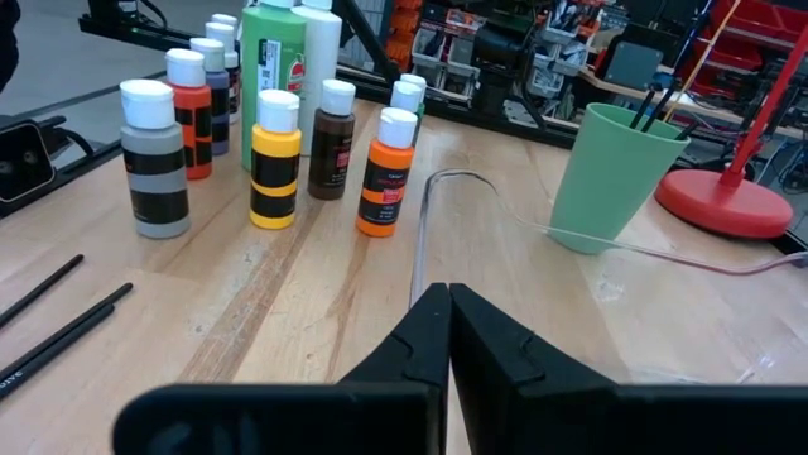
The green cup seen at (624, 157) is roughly 2.8 inches across.
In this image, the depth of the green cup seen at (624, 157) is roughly 13.0 inches.
